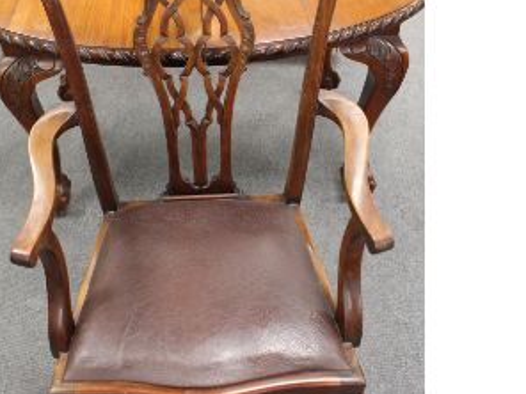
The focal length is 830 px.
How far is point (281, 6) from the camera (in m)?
1.86
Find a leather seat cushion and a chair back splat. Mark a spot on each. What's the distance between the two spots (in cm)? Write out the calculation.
Leather seat cushion: pixel (203, 299), depth ≈ 149.7 cm
Chair back splat: pixel (183, 43), depth ≈ 157.5 cm
Offset across the image ≈ 47.7 cm
Depth offset = 157.5 - 149.7 = 7.8 cm
Total distance = √(offset across the image² + depth offset²) = √(47.7² + 7.8²) = 48.3 cm
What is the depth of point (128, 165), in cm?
260.3
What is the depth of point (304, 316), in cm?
146.5
